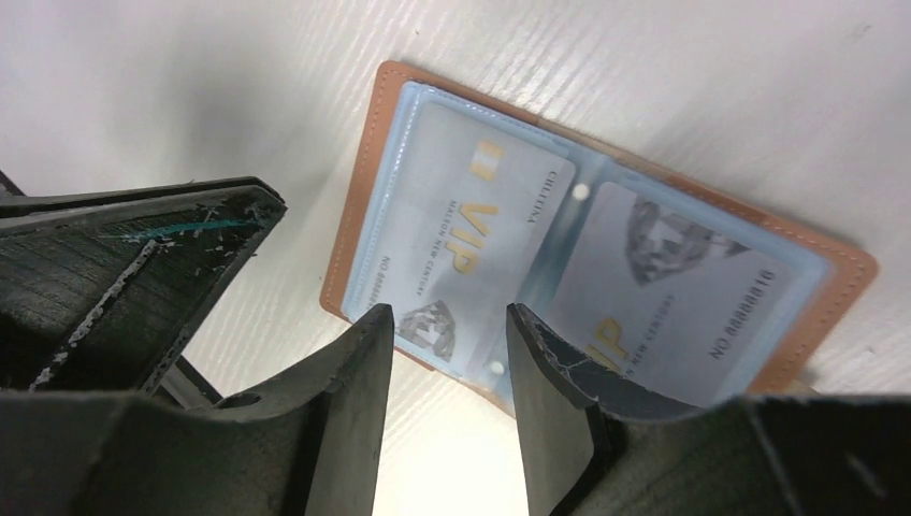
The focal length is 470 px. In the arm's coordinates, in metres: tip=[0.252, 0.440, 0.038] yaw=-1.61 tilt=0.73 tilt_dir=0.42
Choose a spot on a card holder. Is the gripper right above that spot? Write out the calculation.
Card holder: pixel (504, 212)
Spot straight below the gripper: (465, 297)
Offset right in the picture ≈ 0.014 m
Offset up in the picture ≈ 0.032 m
Picture right, in the arm's axes = (cos(yaw), sin(yaw)) = (cos(-1.61), sin(-1.61)) = (-0.039, -0.999)
Picture up, in the arm's axes = (-sin(yaw), cos(yaw)) = (0.999, -0.039)
Move = offset right · picture right + offset up · picture up = 0.014 · (-0.039, -0.999) + 0.032 · (0.999, -0.039) = (0.031, -0.015) m
Target = tip + move = (0.252, 0.440) + (0.031, -0.015) = (0.283, 0.425) m
Length of the move = √(0.031² + (-0.015)²) = 0.034 m
Lined up (within 0.02 m)? 0.034 ≥ 0.02, so no
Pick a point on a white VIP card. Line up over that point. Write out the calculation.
White VIP card: pixel (668, 292)
Spot straight below the gripper: (465, 297)
Offset right in the picture ≈ 0.063 m
Offset up in the picture ≈ 0.014 m
Picture right, in the arm's axes = (cos(yaw), sin(yaw)) = (cos(-1.61), sin(-1.61)) = (-0.039, -0.999)
Picture up, in the arm's axes = (-sin(yaw), cos(yaw)) = (0.999, -0.039)
Move = offset right · picture right + offset up · picture up = 0.063 · (-0.039, -0.999) + 0.014 · (0.999, -0.039) = (0.012, -0.063) m
Target = tip + move = (0.252, 0.440) + (0.012, -0.063) = (0.264, 0.377) m
Length of the move = √(0.012² + (-0.063)²) = 0.064 m
Lined up before moving (within 0.02 m)? 0.064 ≥ 0.02, so no
